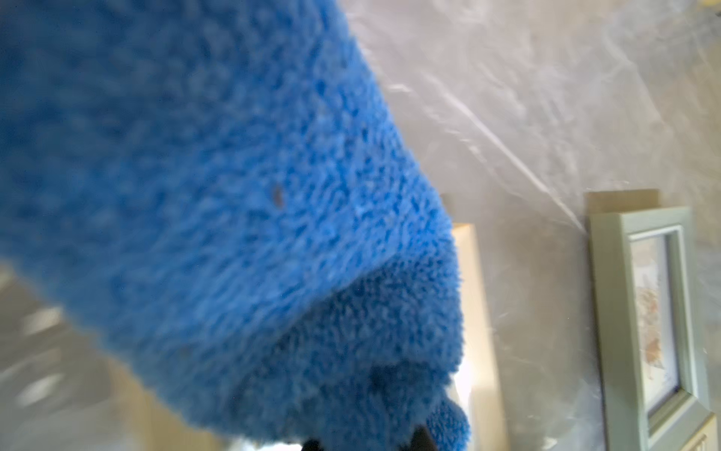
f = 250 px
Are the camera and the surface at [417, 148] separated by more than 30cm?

no

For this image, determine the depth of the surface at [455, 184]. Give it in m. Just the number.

0.148

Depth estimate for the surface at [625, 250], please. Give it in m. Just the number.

0.196

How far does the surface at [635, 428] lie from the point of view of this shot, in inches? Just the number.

7.6

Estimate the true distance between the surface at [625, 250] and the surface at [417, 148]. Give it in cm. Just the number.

19.4

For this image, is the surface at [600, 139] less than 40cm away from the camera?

yes

